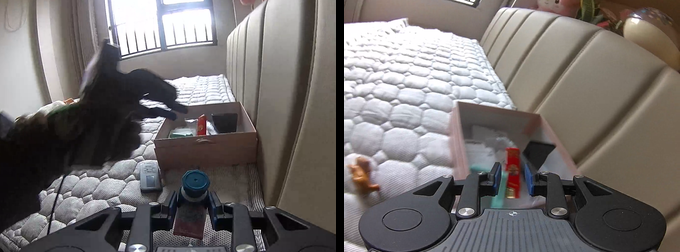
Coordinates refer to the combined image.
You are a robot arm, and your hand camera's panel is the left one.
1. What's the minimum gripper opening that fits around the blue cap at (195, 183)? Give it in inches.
The span of the blue cap at (195, 183) from edge to edge is 0.7 in.
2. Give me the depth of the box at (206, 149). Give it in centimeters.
Relative to the camera, the box at (206, 149) sits at a depth of 34.8 cm.
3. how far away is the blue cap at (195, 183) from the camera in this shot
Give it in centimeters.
The blue cap at (195, 183) lies at roughly 11.9 cm from the camera.
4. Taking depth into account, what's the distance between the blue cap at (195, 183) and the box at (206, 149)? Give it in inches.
Taking depth into account, the blue cap at (195, 183) and the box at (206, 149) are 9.1 in apart.
